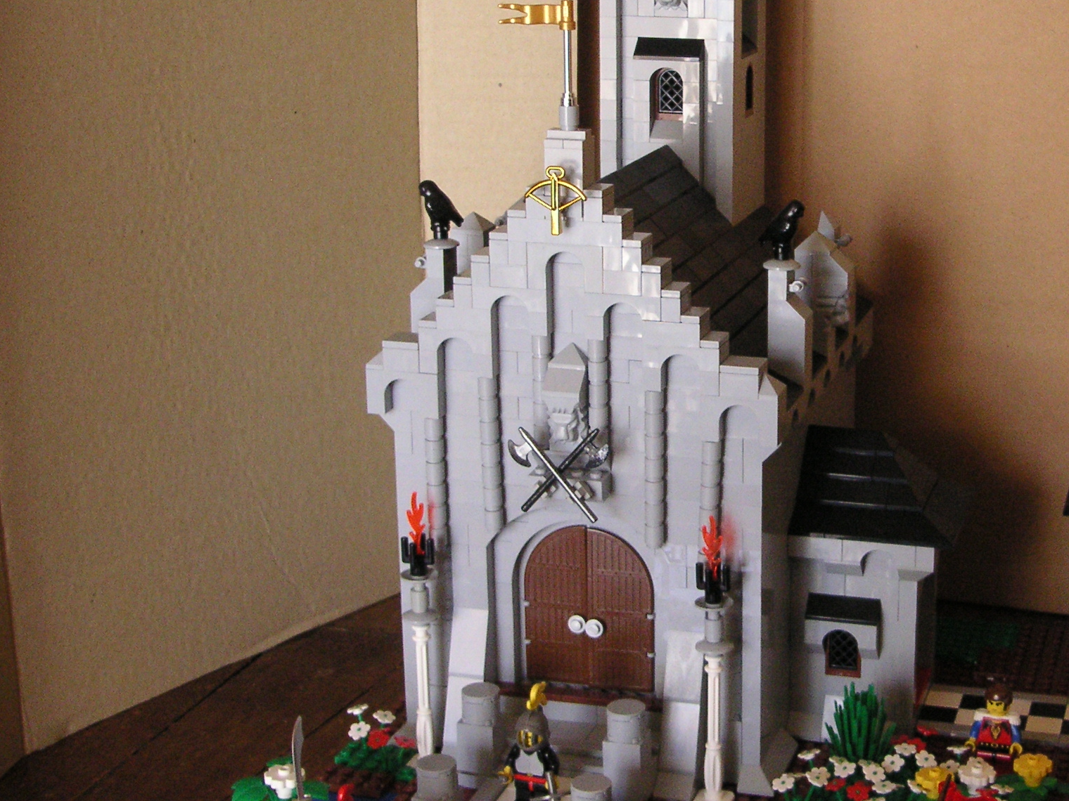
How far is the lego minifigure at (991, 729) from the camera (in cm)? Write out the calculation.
Endpoints: (998, 682), (998, 766)
True span ≈ 3.6 cm
Span in the image = 766 − 682 = 84 px
Focal length ≈ 1920 px
Depth = focal length × true span / span in the image = 1920 × 3.6 / 84 = 82.3 cm
